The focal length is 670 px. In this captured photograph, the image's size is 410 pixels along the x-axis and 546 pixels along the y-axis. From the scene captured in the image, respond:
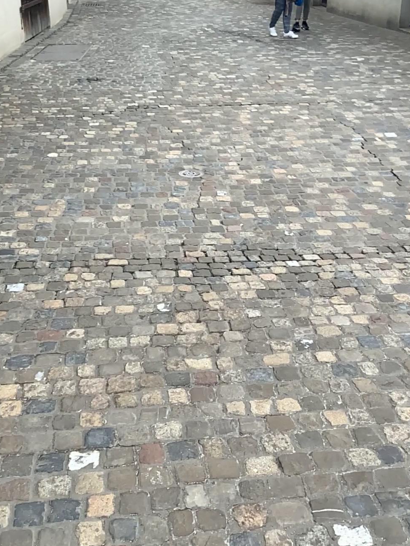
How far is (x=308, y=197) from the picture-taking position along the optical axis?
14.6 ft

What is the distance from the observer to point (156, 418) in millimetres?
2352

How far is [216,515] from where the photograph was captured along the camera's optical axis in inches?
76.1

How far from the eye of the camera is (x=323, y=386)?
99.4 inches

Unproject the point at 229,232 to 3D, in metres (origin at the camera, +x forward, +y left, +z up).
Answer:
(3.94, -0.14, 0.24)

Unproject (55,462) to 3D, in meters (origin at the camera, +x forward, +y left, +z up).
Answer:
(2.13, 0.47, -0.59)

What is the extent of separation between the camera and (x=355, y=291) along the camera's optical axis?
325 cm

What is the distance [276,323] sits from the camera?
296 centimetres

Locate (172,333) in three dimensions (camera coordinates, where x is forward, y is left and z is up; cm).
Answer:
(288, 14, -26)

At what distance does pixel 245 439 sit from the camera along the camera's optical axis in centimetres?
224

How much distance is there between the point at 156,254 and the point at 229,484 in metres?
1.79

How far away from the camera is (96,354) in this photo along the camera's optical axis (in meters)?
2.72

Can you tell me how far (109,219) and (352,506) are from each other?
2563mm

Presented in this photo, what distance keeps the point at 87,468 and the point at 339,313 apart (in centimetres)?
142

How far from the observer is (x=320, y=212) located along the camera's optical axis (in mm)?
4226

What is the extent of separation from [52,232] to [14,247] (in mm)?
280
